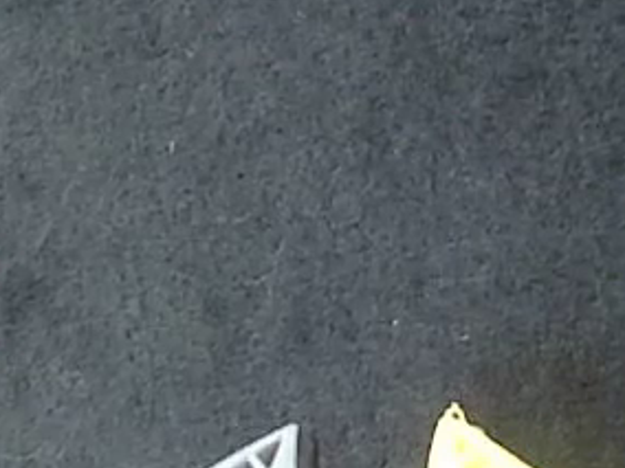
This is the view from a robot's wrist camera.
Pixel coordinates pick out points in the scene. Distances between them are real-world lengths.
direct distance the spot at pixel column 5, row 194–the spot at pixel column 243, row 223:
54 mm
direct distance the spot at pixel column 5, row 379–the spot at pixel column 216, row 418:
47 mm
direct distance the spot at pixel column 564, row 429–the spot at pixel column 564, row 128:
49 mm
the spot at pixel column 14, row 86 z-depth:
211 mm
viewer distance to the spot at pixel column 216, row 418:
173 mm
